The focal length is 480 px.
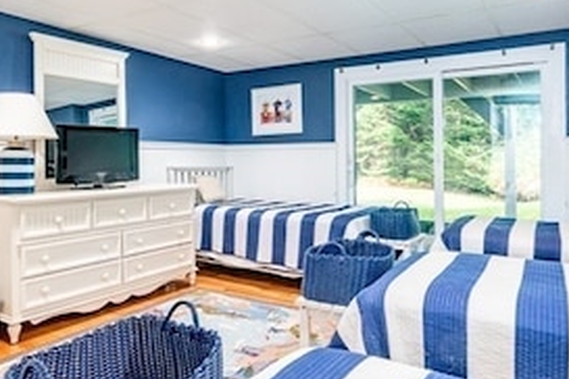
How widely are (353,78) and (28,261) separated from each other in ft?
11.5

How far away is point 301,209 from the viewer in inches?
177

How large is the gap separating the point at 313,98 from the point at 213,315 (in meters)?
2.77

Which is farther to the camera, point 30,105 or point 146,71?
point 146,71

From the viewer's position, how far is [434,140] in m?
4.69

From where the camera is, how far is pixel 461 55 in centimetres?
446

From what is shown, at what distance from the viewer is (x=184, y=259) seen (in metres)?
3.99

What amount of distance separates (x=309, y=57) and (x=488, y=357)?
390cm

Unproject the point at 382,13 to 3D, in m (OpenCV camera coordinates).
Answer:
(0.70, -1.33, 3.54)

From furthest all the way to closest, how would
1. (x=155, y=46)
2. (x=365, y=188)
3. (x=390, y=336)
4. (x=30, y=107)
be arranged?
(x=365, y=188), (x=155, y=46), (x=30, y=107), (x=390, y=336)

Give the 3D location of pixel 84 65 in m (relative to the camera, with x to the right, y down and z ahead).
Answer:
(-1.69, -1.05, 3.81)

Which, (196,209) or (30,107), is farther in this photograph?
(196,209)

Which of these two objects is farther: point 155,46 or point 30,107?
point 155,46

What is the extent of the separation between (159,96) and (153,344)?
3.62 metres

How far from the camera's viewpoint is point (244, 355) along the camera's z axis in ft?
8.84

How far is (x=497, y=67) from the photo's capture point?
4.37 m

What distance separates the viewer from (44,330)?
3029 millimetres

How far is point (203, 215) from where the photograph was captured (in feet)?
14.7

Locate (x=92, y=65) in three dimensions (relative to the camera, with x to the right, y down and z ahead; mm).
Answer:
(-1654, -1072, 3879)

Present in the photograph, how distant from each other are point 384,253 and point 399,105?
9.01 ft

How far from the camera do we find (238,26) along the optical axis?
375 cm

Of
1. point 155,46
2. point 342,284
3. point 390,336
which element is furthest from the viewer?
point 155,46

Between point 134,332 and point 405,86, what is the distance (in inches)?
160
